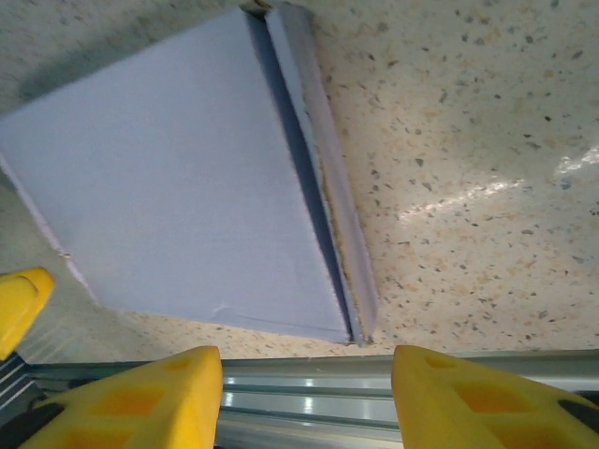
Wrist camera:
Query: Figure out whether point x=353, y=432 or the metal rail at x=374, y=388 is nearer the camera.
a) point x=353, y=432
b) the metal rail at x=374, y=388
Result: b
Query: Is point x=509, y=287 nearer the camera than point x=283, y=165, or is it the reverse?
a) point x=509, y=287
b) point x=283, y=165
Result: b
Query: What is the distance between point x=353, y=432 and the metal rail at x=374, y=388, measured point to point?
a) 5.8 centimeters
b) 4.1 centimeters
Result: a
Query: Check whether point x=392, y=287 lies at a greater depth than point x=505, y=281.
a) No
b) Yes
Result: b
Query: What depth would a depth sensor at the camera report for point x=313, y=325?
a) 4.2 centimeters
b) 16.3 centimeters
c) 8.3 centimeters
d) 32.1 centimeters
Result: b
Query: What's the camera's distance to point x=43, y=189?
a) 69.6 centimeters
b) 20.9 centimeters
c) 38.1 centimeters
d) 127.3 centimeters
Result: b
